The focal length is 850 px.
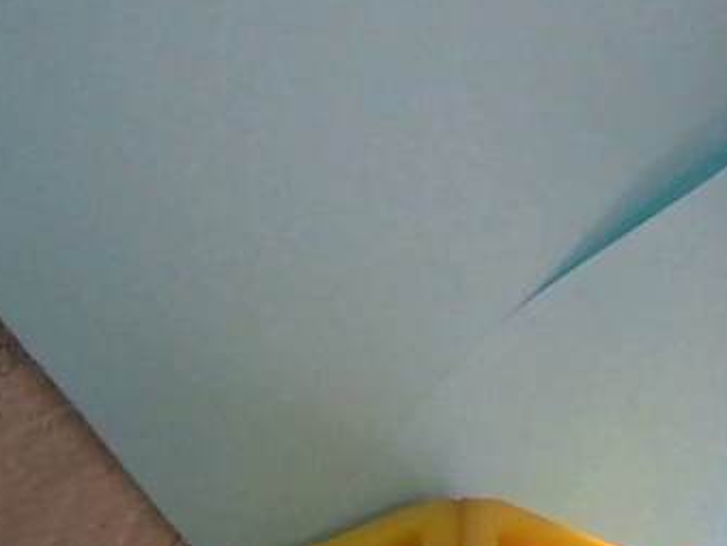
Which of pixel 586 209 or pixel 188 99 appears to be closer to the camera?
pixel 188 99

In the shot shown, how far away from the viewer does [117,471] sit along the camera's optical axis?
7.3cm

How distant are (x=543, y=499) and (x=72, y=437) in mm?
53

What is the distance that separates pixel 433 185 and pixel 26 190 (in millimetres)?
37

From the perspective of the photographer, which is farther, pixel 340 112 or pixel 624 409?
pixel 624 409

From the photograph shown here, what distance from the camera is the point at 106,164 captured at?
67 millimetres

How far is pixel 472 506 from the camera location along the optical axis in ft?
0.287

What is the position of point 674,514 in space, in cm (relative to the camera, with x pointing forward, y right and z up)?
(10.3, 3.9, -3.0)

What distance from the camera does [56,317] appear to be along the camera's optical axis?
68mm

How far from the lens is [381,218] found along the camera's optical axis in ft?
0.267

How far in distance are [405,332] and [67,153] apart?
0.119 feet

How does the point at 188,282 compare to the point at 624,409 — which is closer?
the point at 188,282

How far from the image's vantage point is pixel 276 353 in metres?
0.079

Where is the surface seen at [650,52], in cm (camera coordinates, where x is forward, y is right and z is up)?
(9.5, 3.4, 2.6)

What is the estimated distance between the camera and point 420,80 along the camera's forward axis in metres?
0.081

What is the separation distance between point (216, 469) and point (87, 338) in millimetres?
17

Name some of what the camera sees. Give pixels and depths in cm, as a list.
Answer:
- paper plane [282,39]: 7.2 cm

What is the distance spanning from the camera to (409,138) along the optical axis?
0.266 feet
